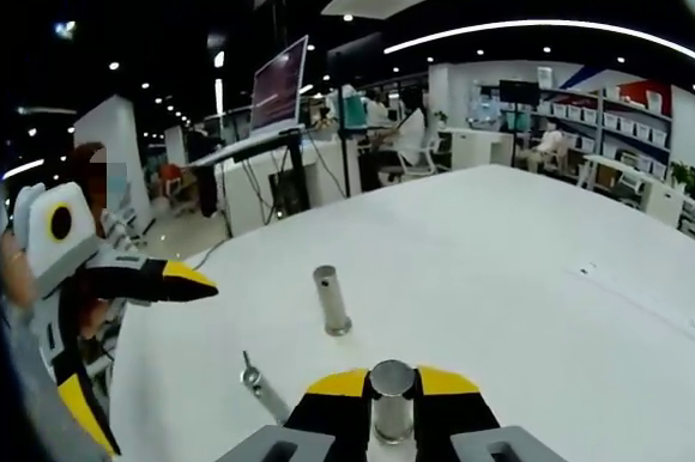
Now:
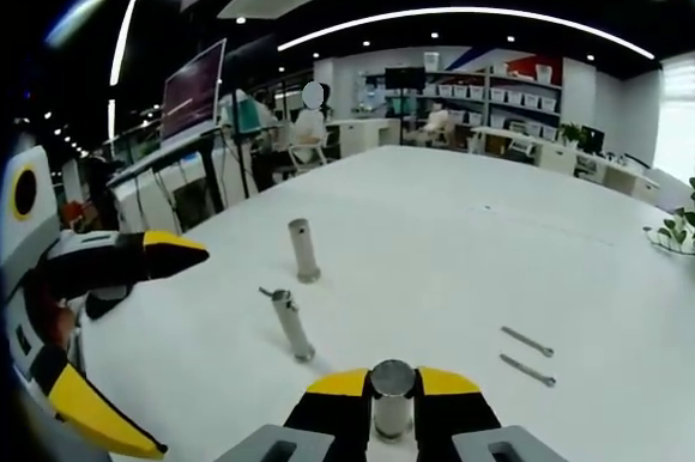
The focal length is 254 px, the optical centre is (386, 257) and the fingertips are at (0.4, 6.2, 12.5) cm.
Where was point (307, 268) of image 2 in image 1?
[335, 321]
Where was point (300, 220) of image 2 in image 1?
[326, 269]
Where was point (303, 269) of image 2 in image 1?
[331, 322]
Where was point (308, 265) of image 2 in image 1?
[337, 317]
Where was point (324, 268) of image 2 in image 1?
[359, 321]
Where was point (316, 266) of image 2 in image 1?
[347, 319]
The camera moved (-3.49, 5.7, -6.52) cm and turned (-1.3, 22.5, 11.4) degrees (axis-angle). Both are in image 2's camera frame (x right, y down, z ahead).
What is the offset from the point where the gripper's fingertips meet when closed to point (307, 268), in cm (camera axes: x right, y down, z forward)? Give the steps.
In image 1: (335, 321)
Lens distortion: small
Corrected for the turn = (335, 321) rotated by (1.3, -22.5, -11.4) degrees = (234, 346)
Parallax in y = 346 - 268 = 78 px
Pixels from centre = 346 - 257 = 89 px
Depth = (focal length · move down - pixels from centre · move ahead) / parallax = (254 · 5.7 - 89 · (-6.52)) / 78 = (1447.8 - (-580.28)) / 78 = 2028.08 / 78 = 26.0 cm
Right of the camera ≈ -8.4 cm
Down from the camera ≈ 1.2 cm
Offset = (right, down, depth) - fingertips = (-8.4, 1.2, 26.0) - (0.4, 6.2, 12.5) = (-8.8, -5.0, 13.5) cm
Between the fingers? no
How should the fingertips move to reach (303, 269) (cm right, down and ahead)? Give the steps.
In image 1: (331, 322)
Lens distortion: small
Corrected for the turn = (331, 322) rotated by (1.3, -22.5, -11.4) degrees = (229, 349)
Parallax in y = 349 - 269 = 80 px
Pixels from centre = 349 - 257 = 92 px
Depth = (focal length · move down - pixels from centre · move ahead) / parallax = (254 · 5.7 - 92 · (-6.52)) / 80 = (1447.8 - (-599.84)) / 80 = 2047.64 / 80 = 25.6 cm
Right of the camera ≈ -8.6 cm
Down from the camera ≈ 1.3 cm
Offset = (right, down, depth) - fingertips = (-8.6, 1.3, 25.6) - (0.4, 6.2, 12.5) = (-9.0, -4.9, 13.1) cm
Between the fingers? no
